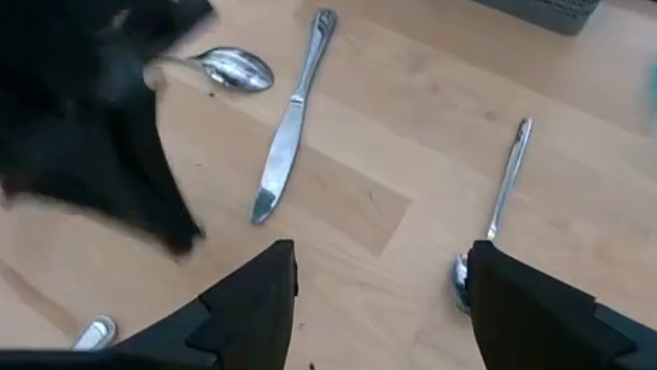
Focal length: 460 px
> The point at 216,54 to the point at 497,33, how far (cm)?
24.5
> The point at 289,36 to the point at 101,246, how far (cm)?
23.2
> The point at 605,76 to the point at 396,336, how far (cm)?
27.8
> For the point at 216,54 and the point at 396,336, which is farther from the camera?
point at 216,54
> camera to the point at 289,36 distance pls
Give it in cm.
41.0
